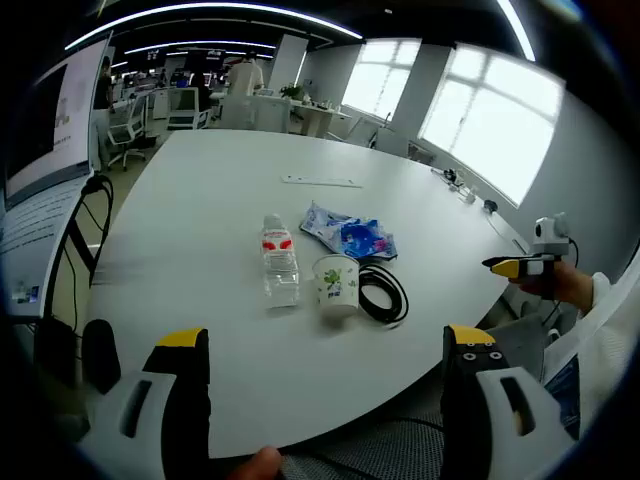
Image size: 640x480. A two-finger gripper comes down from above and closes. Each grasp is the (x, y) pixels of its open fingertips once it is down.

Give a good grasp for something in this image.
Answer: [[305, 273], [360, 289]]

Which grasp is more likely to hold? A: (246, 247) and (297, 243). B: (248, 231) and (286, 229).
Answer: A

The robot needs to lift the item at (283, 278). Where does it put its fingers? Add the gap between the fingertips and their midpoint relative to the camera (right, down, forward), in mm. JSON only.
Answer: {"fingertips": [[252, 253], [296, 253]], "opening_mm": 73, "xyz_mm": [-82, 24, 333]}

